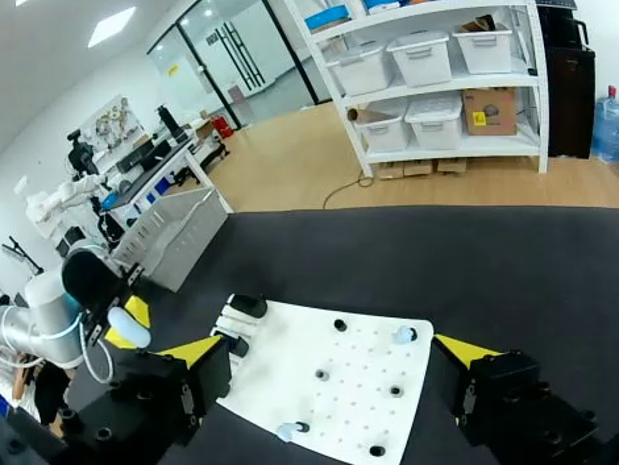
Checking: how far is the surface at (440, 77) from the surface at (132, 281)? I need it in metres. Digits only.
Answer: 1.405
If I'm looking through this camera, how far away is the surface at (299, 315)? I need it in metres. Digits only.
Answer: 0.334
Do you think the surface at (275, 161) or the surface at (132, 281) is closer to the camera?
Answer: surface at (132, 281)
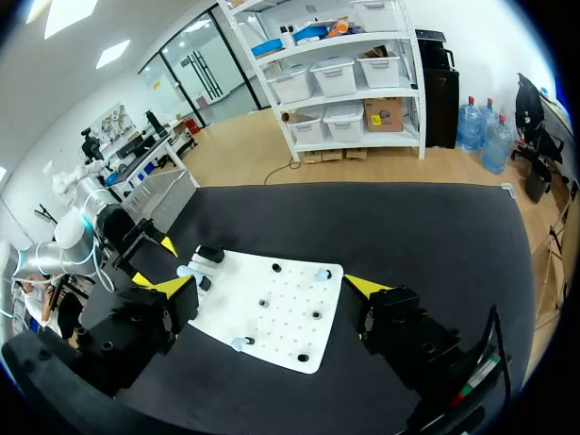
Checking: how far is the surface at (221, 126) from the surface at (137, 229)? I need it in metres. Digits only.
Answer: 3.746
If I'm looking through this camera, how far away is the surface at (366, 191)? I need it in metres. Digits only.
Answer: 0.351
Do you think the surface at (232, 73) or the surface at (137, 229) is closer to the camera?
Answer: surface at (137, 229)
